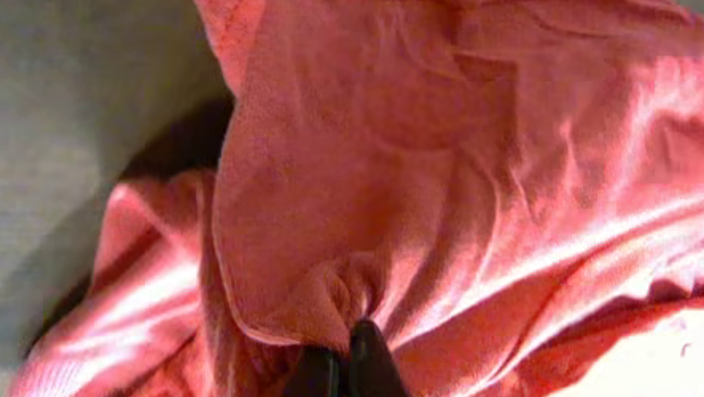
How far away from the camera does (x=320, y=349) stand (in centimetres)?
8.2

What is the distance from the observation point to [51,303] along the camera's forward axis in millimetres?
153

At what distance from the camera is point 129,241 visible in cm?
14.7

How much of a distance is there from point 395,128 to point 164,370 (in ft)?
0.383

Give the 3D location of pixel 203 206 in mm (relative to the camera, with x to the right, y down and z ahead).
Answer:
(-40, 2, 138)

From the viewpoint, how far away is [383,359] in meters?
0.078

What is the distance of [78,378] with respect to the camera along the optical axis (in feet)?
0.548

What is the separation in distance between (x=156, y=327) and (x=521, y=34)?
0.143 m

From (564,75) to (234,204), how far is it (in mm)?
101

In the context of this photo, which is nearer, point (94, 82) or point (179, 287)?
point (94, 82)

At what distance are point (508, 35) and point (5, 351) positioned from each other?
176 millimetres

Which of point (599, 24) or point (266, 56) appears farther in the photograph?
point (599, 24)

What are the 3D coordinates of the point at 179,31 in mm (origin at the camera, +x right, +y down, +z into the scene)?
(-42, -40, 122)

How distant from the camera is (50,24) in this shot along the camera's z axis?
0.360ft

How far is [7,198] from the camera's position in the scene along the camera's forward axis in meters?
0.128

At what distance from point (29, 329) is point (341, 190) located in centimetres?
10.5

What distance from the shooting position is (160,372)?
0.593 ft

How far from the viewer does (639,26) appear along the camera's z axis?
0.156 metres

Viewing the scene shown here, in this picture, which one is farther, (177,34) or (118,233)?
(118,233)

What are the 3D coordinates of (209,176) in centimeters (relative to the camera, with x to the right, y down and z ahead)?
(-3.9, -0.6, 14.3)

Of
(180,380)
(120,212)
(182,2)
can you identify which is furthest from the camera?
(180,380)

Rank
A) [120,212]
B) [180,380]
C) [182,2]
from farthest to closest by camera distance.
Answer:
[180,380], [120,212], [182,2]

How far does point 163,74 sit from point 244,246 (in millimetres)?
49
